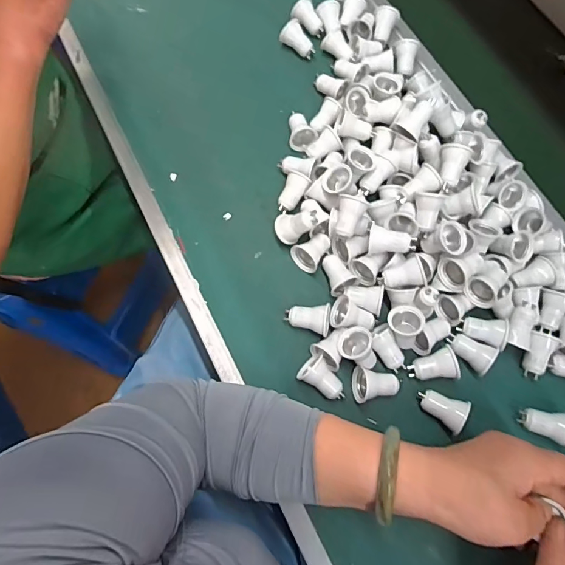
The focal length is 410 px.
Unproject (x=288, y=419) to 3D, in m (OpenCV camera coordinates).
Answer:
(0.005, 0.112, 0.347)

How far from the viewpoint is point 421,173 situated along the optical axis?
1.445 ft

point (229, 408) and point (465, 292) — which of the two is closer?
point (229, 408)

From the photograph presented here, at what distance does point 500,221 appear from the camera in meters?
0.455

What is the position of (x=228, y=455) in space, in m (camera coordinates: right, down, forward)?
(-0.043, 0.138, 0.340)

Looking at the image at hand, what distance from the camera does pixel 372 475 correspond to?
32.1 cm

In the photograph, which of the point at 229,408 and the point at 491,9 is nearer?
the point at 229,408

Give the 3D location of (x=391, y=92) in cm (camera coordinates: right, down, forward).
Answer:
(13.2, -23.0, 48.6)

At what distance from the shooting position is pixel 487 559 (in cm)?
37.2

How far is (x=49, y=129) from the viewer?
1.602 ft

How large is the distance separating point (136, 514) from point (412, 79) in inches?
20.81

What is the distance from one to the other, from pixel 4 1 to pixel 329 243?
0.359 meters

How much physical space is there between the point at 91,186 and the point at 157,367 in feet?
0.839

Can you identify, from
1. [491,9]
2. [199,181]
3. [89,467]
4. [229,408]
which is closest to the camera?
[89,467]

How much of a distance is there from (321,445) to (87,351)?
745 mm

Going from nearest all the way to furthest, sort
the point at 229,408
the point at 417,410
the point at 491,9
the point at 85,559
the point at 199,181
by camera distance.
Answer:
the point at 85,559 → the point at 229,408 → the point at 417,410 → the point at 199,181 → the point at 491,9

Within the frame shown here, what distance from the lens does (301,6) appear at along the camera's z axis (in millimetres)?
532

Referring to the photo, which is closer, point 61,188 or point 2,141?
point 2,141

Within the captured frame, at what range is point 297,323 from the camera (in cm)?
42.2

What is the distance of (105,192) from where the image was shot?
550 millimetres

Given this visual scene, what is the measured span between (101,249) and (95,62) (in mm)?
248

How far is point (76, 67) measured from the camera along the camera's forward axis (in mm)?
527

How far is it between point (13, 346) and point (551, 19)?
1532 mm
